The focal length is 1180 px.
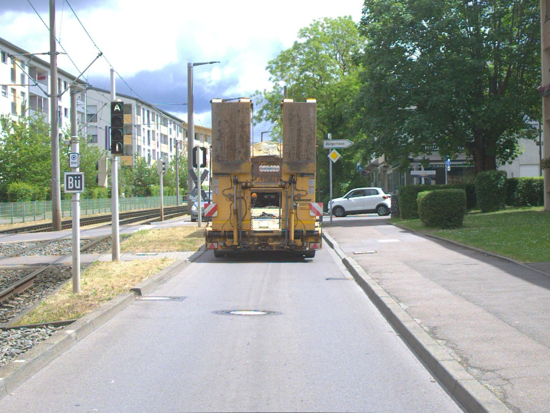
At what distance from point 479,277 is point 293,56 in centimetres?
5667

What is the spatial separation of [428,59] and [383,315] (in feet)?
114

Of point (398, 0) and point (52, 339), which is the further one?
point (398, 0)

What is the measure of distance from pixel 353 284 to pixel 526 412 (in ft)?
38.9

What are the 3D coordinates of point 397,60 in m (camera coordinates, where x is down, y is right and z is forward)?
(-6.06, 5.13, 49.15)

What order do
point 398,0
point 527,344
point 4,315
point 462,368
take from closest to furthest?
point 462,368, point 527,344, point 4,315, point 398,0

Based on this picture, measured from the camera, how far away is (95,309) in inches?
560

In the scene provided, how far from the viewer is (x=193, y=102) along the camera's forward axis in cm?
7556

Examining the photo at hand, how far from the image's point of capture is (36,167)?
75.8 meters

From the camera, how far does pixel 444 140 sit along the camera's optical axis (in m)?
56.8

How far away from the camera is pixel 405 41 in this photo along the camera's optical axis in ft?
164

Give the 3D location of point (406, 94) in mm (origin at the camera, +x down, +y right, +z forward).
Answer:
(-4717, 5543, 49826)

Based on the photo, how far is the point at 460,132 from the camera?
5213 centimetres

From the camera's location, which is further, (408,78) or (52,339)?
(408,78)

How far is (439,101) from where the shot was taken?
48.1 metres

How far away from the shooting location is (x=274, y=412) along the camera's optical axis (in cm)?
843

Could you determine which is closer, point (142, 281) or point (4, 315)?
point (4, 315)

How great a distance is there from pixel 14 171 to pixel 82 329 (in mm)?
66741

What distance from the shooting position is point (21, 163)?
2980 inches

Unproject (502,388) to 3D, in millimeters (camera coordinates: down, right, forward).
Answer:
(1323, 1674, 8677)

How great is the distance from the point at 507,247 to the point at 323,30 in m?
50.4

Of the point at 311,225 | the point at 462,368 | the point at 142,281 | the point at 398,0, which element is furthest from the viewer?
the point at 398,0

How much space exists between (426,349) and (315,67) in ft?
204
